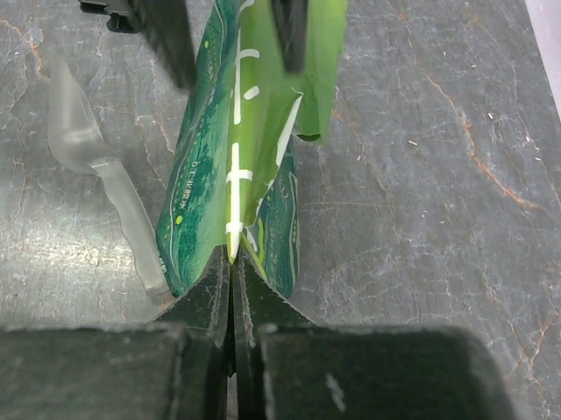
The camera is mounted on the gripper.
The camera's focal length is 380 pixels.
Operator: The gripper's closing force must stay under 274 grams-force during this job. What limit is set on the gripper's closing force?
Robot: The closing force must stay under 274 grams-force.
Operator: Is the gap between the fingertips and the scoop near (103, 167) smaller than 9 cm?
Robot: no
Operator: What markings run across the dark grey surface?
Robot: Orange-brown, marble-like veins
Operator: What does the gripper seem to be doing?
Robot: It seems to be grasping or handling a green packet.
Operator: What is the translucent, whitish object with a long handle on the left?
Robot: A plastic utensil, like a spoon
